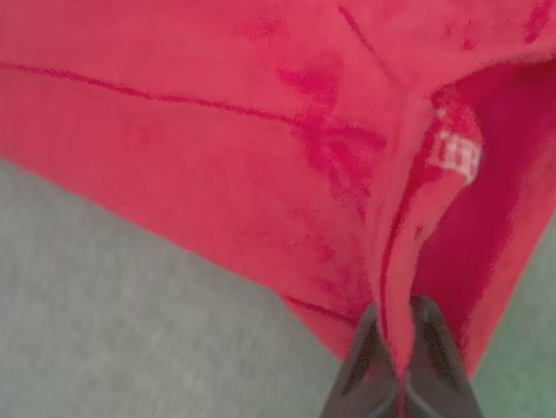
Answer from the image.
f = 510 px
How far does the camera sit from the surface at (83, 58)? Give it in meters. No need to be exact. 0.13 meters
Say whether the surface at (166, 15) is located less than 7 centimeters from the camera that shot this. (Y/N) N
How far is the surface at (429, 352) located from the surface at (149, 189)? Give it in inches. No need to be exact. 3 inches
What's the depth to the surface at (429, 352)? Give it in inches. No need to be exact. 3 inches
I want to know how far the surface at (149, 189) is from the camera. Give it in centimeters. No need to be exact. 12 centimeters
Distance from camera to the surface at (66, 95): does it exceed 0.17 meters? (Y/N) N
